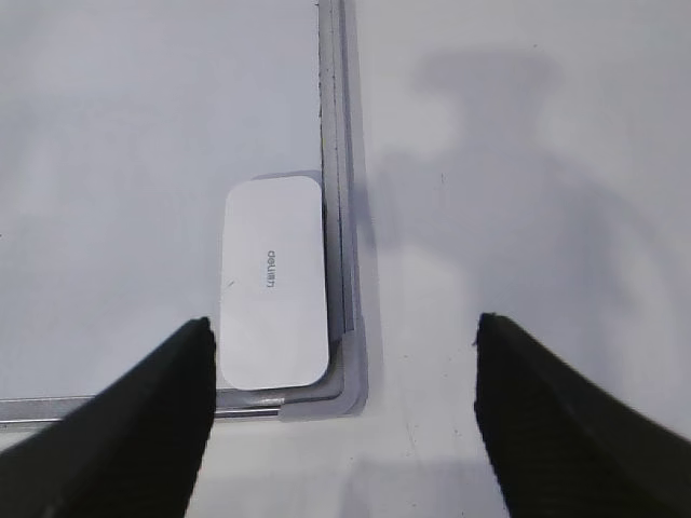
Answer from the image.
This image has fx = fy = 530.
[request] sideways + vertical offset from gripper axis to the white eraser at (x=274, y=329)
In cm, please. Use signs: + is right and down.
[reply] -3.5, 9.3
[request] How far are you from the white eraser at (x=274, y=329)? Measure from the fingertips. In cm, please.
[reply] 17.7
